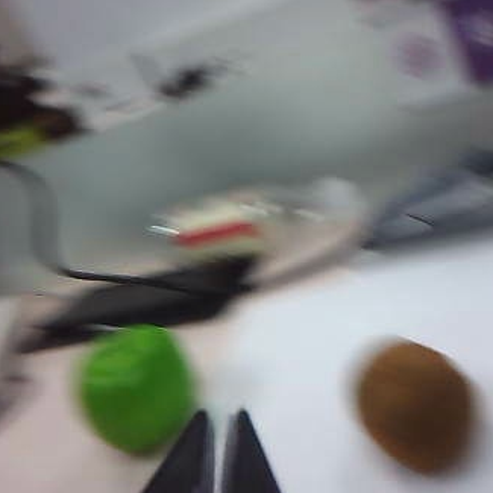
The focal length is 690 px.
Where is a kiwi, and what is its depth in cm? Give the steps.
Location: (416, 404)
Opposite edges: (379, 445), (456, 368)
Span in the image = sqrt((456 - 379)**2 + (445 - 368)**2) = 109 px
True span ~ 5.4 cm
Depth = focal length * true span / span in the image = 690 * 5.4 / 109 = 34.2 cm
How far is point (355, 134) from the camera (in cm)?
64.2
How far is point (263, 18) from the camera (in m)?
0.77
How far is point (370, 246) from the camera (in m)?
0.59
